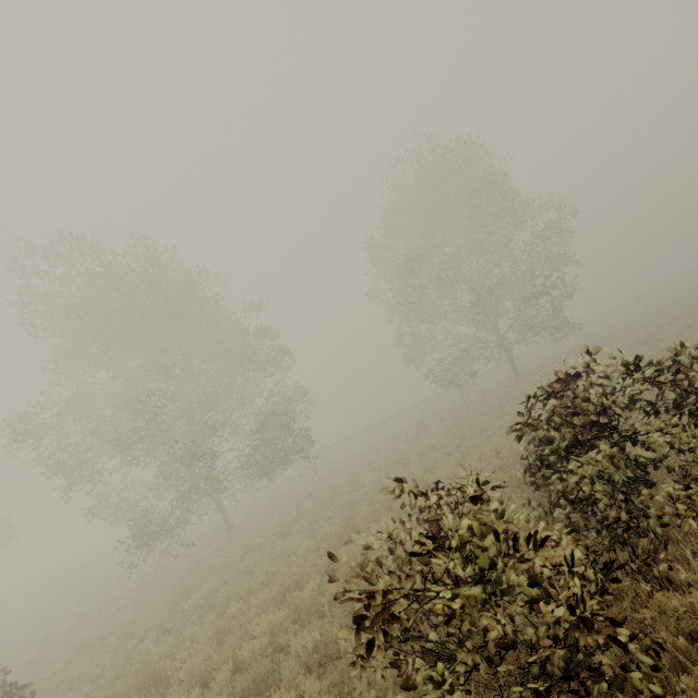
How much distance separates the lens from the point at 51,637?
14.2 m

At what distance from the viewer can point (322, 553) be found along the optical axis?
34.8 ft

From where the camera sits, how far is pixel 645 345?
18.1 metres

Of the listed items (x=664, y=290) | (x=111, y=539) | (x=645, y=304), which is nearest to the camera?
(x=645, y=304)

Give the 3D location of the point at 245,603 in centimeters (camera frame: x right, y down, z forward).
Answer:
(-292, 721, 988)

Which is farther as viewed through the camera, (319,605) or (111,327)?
(111,327)

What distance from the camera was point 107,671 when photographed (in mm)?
8672

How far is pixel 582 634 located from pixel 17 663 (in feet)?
67.6

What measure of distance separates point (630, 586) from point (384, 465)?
551 inches

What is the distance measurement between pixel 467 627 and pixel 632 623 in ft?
8.44

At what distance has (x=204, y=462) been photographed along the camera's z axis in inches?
631

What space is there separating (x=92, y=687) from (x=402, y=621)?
10.7 m

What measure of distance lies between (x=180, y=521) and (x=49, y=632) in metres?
9.92

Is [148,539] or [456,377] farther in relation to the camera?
[456,377]

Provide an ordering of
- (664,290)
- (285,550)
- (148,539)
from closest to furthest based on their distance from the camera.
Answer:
(285,550)
(148,539)
(664,290)

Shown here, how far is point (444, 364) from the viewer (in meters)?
28.1

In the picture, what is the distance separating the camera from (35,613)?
2189cm

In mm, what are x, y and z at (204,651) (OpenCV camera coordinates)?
(-3005, 6294, 7258)

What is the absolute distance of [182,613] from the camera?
1098 cm

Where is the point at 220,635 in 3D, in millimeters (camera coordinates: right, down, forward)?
(-3141, 7018, 8555)

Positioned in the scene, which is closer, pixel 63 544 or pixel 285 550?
pixel 285 550
